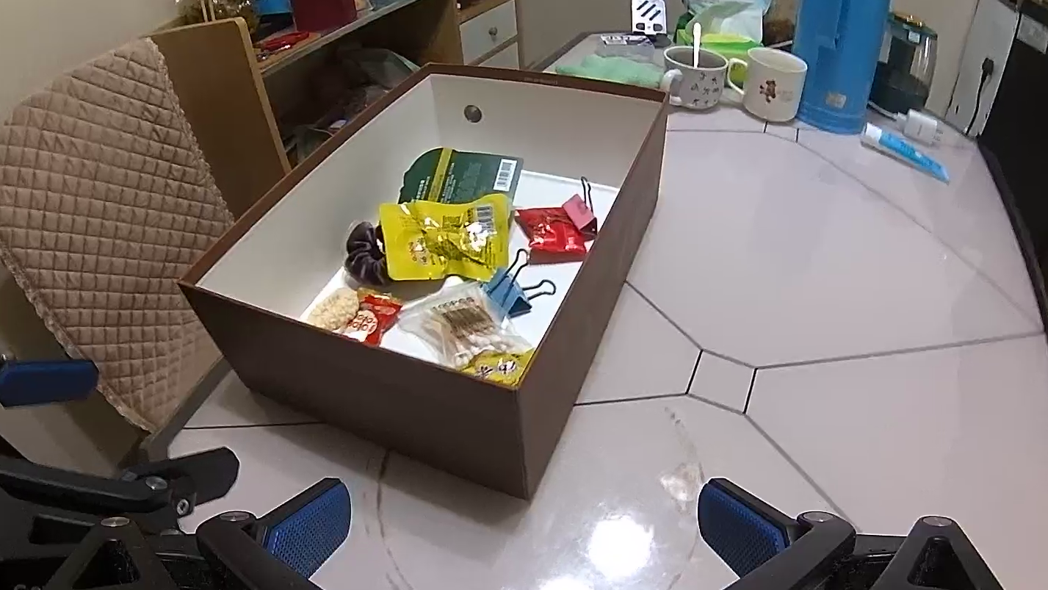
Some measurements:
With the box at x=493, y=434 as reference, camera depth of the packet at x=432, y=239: farther.
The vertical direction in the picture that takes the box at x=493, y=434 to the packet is up.
